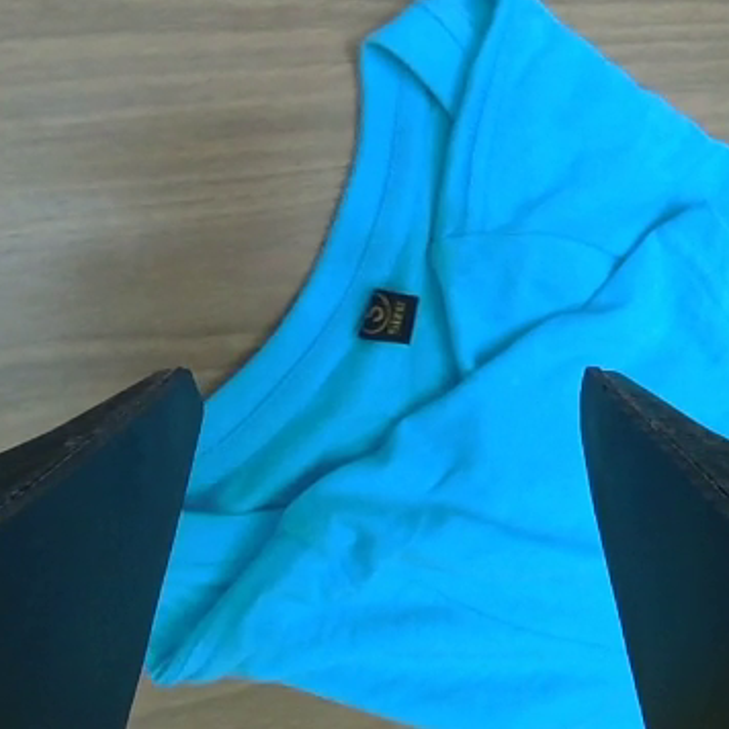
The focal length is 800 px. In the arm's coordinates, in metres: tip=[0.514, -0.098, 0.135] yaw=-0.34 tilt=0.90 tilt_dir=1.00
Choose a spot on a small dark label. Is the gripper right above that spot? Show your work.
Small dark label: pixel (388, 316)
Going straight down, the gripper lands at: (307, 342)
Gap right in the picture: about 0.024 m
Gap up in the picture: about 0.007 m
Picture right, in the arm's axes = (cos(yaw), sin(yaw)) = (cos(-0.34), sin(-0.34)) = (0.943, -0.333)
Picture up, in the arm's axes = (-sin(yaw), cos(yaw)) = (0.333, 0.943)
Move = gap right * picture right + gap up * picture up = 0.024 * (0.943, -0.333) + 0.007 * (0.333, 0.943) = (0.025, -0.001) m
Target = tip + move = (0.514, -0.098) + (0.025, -0.001) = (0.539, -0.099) m
Distance to move = sqrt(0.025^2 + (-0.001)^2) = 0.025 m
Lined up (within 0.02 m)? 0.025 >= 0.02, so no
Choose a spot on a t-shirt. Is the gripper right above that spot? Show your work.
T-shirt: pixel (388, 547)
Going straight down, the gripper lands at: (307, 342)
Gap right in the picture: about 0.025 m
Gap up in the picture: about -0.067 m
Picture right, in the arm's axes = (cos(yaw), sin(yaw)) = (cos(-0.34), sin(-0.34)) = (0.943, -0.333)
Picture up, in the arm's axes = (-sin(yaw), cos(yaw)) = (0.333, 0.943)
Move = gap right * picture right + gap up * picture up = 0.025 * (0.943, -0.333) + (-0.067) * (0.333, 0.943) = (0.001, -0.072) m
Target = tip + move = (0.514, -0.098) + (0.001, -0.072) = (0.515, -0.170) m
Distance to move = sqrt(0.001^2 + (-0.072)^2) = 0.072 m
Lined up (within 0.02 m)? 0.072 >= 0.02, so no
